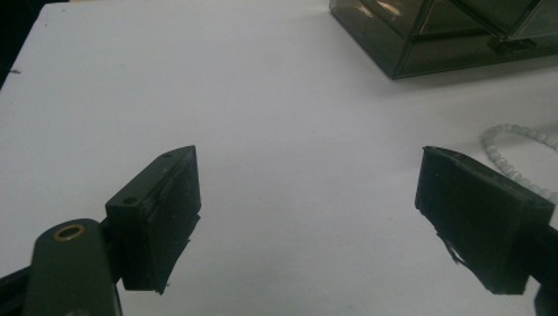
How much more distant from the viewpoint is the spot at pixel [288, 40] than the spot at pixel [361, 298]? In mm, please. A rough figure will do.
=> 143 millimetres more distance.
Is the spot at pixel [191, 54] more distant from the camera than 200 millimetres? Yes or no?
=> yes
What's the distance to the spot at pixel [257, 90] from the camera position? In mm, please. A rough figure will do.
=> It's roughly 226 millimetres from the lens.
